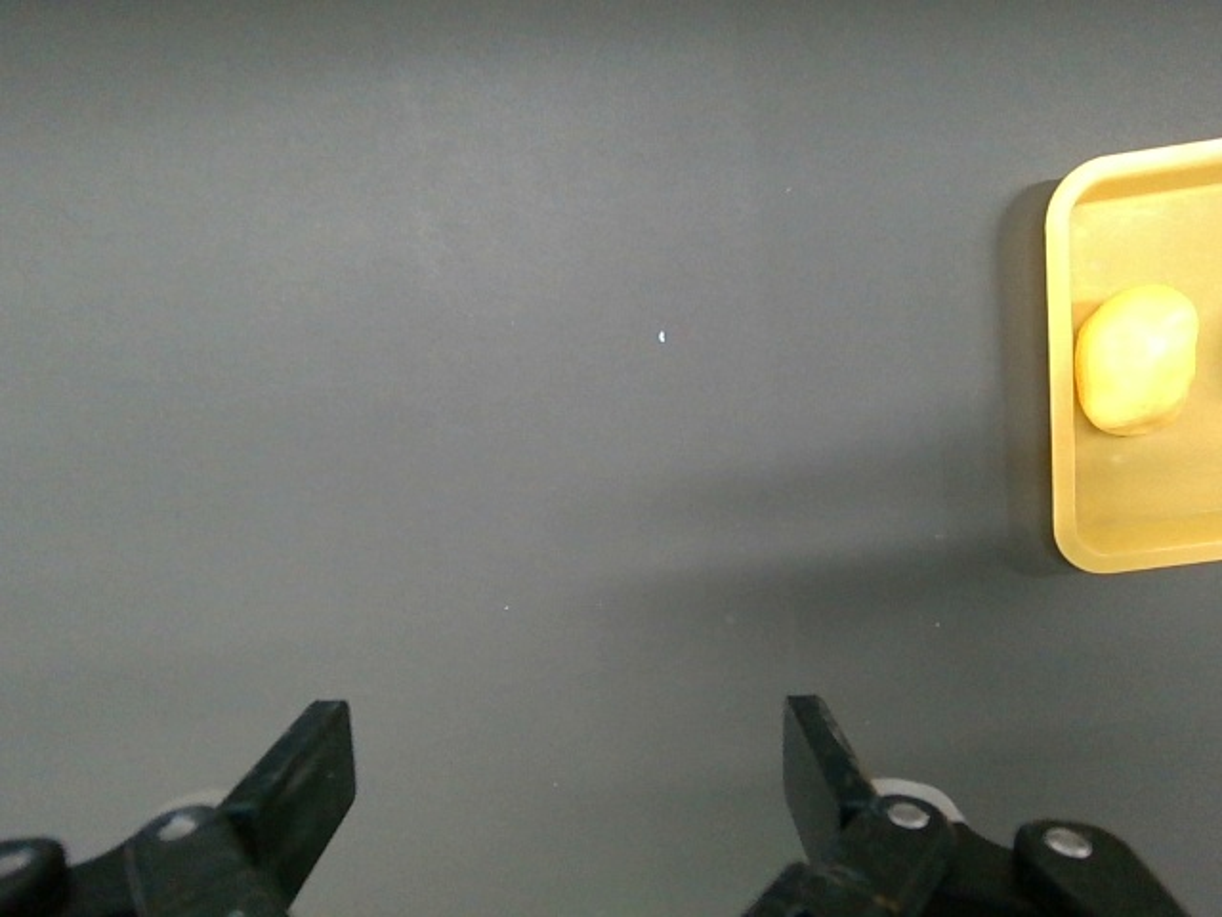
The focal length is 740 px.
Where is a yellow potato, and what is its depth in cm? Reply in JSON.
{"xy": [1135, 354], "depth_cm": 43.6}
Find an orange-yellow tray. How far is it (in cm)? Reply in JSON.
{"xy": [1135, 218], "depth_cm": 46.6}
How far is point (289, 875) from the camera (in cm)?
12.6
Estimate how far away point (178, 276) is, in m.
0.486
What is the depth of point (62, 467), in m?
0.513
